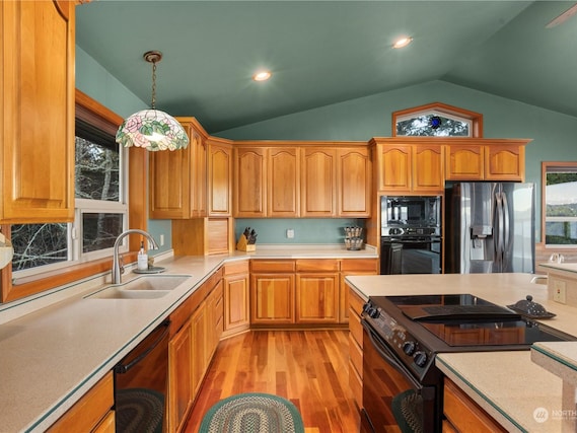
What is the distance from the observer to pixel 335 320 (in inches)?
141

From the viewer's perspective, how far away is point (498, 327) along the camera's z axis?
1228mm

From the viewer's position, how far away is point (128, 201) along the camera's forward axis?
9.02ft

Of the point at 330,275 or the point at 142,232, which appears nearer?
the point at 142,232

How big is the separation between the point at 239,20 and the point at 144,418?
2133 millimetres

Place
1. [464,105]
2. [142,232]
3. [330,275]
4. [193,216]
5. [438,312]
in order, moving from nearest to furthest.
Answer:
[438,312]
[142,232]
[193,216]
[330,275]
[464,105]

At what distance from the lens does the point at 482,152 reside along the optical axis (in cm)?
378

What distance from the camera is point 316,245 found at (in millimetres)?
4194

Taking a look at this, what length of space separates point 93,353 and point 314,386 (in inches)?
73.1

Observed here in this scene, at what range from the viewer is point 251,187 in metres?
3.84

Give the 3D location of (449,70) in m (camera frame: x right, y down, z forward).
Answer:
(2.02, -1.83, 3.99)

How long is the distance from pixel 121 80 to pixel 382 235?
2.94 meters

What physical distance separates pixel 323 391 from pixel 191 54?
261cm

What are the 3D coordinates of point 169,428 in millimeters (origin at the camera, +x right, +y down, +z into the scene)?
(-605, 1079, 1595)

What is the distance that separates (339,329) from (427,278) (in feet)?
5.66

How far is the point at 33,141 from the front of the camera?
96 centimetres

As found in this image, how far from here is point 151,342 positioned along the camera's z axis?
133 centimetres

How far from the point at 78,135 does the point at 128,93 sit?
0.63 m

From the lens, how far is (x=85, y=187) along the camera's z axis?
2.18 m

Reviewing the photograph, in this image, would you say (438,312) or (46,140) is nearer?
(46,140)

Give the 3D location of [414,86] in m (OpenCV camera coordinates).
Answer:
(1.71, -1.77, 4.32)

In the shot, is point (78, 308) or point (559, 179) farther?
point (559, 179)

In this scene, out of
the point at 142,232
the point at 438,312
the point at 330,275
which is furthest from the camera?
the point at 330,275
